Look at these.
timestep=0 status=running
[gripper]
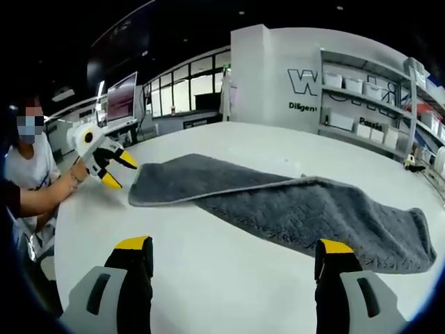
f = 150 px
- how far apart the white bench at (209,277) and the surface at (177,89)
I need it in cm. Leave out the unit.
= 536
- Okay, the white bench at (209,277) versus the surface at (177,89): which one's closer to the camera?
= white bench at (209,277)
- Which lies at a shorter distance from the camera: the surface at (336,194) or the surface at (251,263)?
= surface at (251,263)
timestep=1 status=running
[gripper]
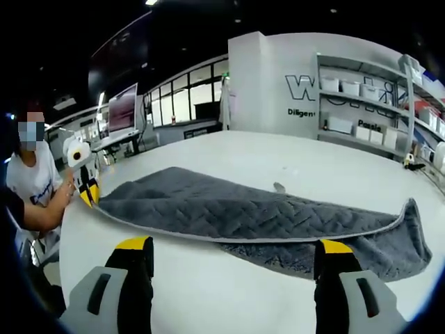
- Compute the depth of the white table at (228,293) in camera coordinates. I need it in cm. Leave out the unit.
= 12
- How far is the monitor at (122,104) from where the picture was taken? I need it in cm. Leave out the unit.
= 56
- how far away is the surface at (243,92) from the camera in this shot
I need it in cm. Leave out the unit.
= 243
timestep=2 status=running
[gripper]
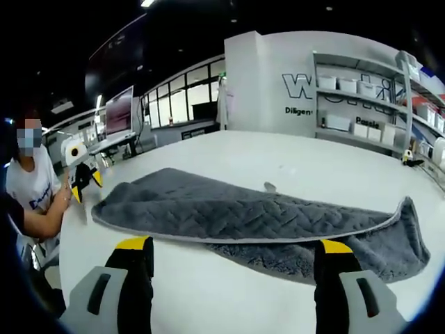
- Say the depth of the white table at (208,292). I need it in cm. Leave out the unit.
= 12
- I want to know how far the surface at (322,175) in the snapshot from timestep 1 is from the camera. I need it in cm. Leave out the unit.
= 37
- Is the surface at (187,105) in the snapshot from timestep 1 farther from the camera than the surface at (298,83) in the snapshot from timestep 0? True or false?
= True
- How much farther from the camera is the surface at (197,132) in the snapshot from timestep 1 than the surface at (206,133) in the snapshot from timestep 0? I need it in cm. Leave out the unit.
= 166
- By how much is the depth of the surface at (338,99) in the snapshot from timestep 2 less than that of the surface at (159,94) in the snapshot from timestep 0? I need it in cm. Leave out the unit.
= 304
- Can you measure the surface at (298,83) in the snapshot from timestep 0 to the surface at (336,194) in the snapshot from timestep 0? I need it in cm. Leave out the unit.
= 254
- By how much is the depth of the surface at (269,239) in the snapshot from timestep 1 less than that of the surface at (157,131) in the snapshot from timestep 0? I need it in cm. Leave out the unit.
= 234
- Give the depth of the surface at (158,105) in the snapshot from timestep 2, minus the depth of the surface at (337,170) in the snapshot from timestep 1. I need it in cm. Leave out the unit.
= 451
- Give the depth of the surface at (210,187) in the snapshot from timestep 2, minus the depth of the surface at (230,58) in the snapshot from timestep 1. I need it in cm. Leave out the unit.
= -191
